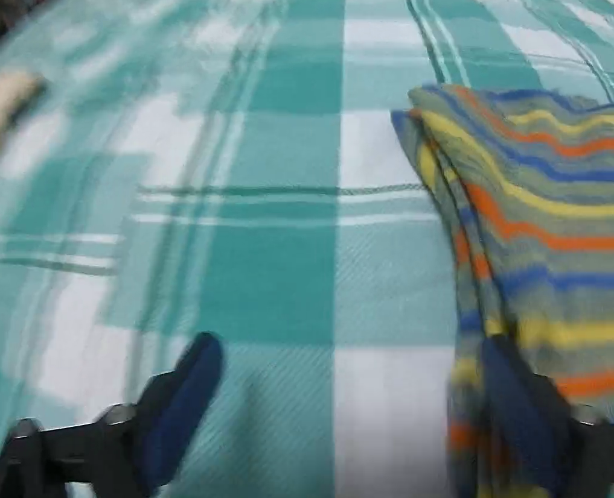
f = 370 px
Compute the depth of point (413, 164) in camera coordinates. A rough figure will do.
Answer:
225mm
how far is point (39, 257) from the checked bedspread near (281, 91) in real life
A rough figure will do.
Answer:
233mm
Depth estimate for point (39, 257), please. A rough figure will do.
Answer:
225mm
